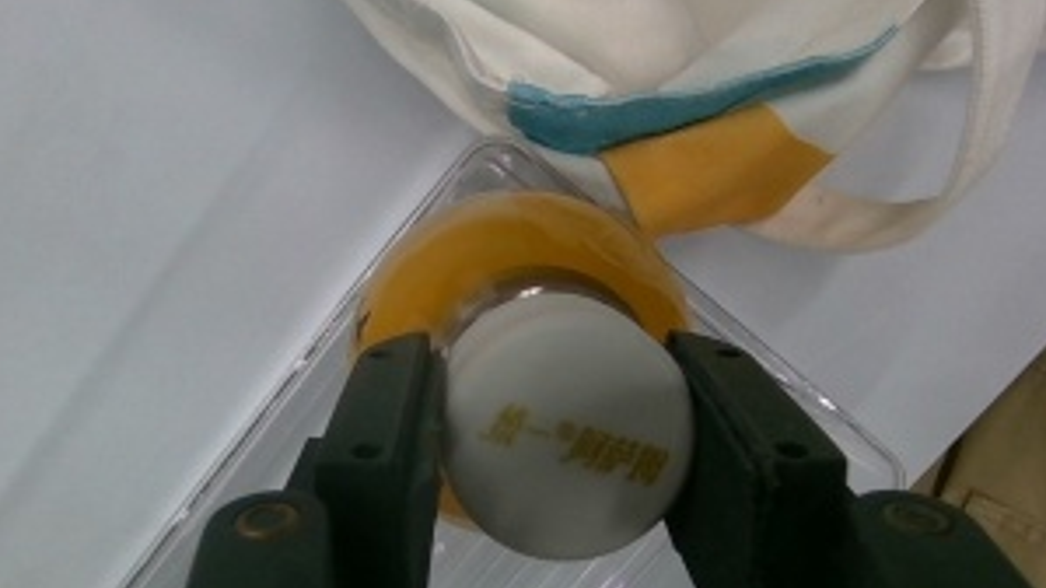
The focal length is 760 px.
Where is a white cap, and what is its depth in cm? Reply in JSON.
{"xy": [564, 397], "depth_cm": 8.7}
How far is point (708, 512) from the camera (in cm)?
8.6
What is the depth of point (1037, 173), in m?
0.273
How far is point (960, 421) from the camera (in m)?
0.291
